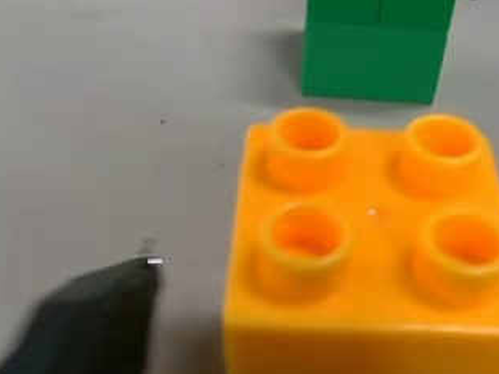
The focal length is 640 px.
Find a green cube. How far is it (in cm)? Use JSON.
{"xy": [353, 60], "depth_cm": 13.7}
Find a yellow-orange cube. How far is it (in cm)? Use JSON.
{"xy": [385, 321], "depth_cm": 6.5}
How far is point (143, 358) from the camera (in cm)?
9.2
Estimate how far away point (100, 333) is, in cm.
7.7
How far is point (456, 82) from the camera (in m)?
0.146
